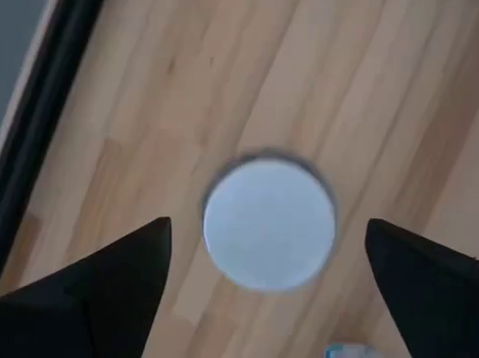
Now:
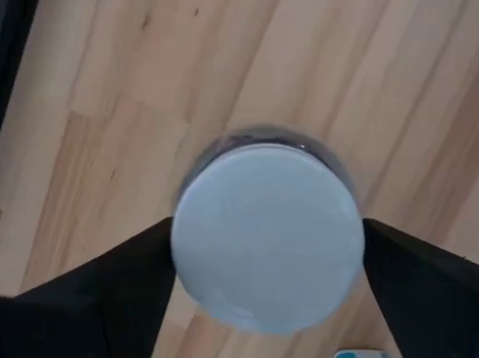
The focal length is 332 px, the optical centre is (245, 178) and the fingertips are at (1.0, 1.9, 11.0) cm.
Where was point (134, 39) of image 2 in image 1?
[162, 79]
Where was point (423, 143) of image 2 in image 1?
[396, 163]
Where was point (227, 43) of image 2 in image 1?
[236, 84]
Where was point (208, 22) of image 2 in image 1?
[221, 68]
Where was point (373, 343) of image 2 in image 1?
[359, 337]
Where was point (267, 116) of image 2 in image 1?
[268, 142]
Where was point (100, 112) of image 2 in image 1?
[131, 137]
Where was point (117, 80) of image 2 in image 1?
[147, 112]
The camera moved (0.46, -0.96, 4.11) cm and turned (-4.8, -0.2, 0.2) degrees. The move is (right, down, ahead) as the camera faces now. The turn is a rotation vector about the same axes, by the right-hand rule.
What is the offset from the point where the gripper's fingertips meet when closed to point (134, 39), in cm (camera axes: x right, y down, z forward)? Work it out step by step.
Match in image 1: (162, 79)
Lens distortion: small
With the camera's turn undone = (162, 79) rotated by (4.8, 0.2, -0.2) degrees = (160, 48)
Disparity in x = 160 - 134 = 26 px
Pixels from centre = 160 - 245 = -85 px
Depth = (focal length * move right - pixels from centre * move ahead) / disparity = (332 * 0.46 - (-85) * 4.11) / 26 = (152.72 - (-349.35)) / 26 = 502.07 / 26 = 19.3 cm
Right of the camera = (x - centre x) * depth / focal length = (134 - 245) * 19.3 / 332 = -6.5 cm
Down from the camera = (y - centre y) * depth / focal length = (39 - 178) * 19.3 / 332 = -8.1 cm
From the fingertips = (right, down, depth) - fingertips = (-6.5, -8.1, 19.3) - (1.0, 1.9, 11.0) = (-7.5, -10.0, 8.3) cm
Would closing now pinch that exact spot? no
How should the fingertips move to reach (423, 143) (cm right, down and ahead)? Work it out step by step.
Match in image 1: (396, 163)
Lens distortion: small
With the camera's turn undone = (396, 163) rotated by (4.8, 0.2, -0.2) degrees = (398, 134)
Disparity in x = 398 - 423 = -25 px
Pixels from centre = 398 - 245 = 153 px
Depth = (focal length * move right - pixels from centre * move ahead) / disparity = (332 * 0.46 - 153 * 4.11) / (-25) = (152.72 - 628.83) / (-25) = -476.11 / (-25) = 19.0 cm
Right of the camera = (x - centre x) * depth / focal length = (423 - 245) * 19.0 / 332 = 10.2 cm
Down from the camera = (y - centre y) * depth / focal length = (143 - 178) * 19.0 / 332 = -2.0 cm
From the fingertips = (right, down, depth) - fingertips = (10.2, -2.0, 19.0) - (1.0, 1.9, 11.0) = (9.2, -3.9, 8.0) cm
Would closing now pinch that exact spot? no
